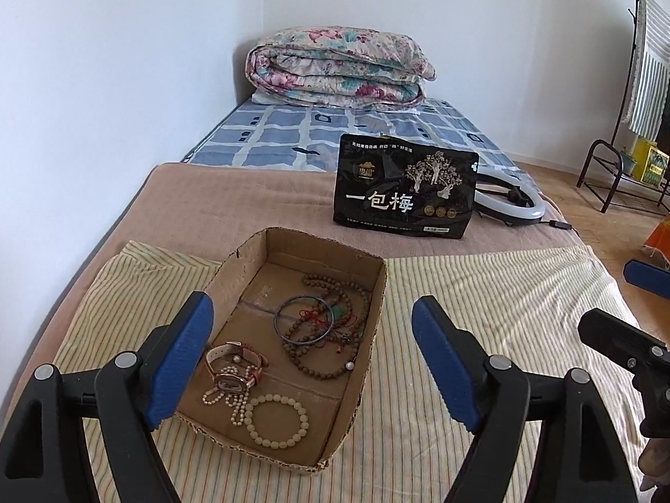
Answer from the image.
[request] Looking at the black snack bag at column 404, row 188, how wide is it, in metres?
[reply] Just about 0.151 metres.
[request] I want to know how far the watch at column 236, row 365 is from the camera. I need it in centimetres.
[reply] It's 29.8 centimetres away.
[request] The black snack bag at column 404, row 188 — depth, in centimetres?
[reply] Approximately 49.2 centimetres.
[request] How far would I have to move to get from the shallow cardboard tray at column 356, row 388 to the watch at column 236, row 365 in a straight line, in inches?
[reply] approx 5.1 inches
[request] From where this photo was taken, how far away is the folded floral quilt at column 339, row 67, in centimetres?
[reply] Approximately 110.5 centimetres.
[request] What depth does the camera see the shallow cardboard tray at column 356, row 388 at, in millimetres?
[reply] Looks like 248 millimetres.
